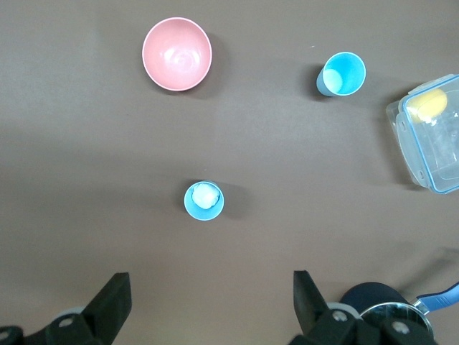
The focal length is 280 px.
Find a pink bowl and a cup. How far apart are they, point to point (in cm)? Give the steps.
Pink bowl: at (177, 49), depth ≈ 56.5 cm
Cup: at (343, 73), depth ≈ 55.8 cm
Difference across the image ≈ 34.0 cm
Depth difference = 56.5 − 55.8 = 0.7 cm
Total distance = √(difference across the image² + depth difference²) = √(34.0² + 0.7²) = 34.0 cm
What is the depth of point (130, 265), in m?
0.64
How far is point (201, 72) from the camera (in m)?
0.56
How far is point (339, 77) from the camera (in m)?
0.57
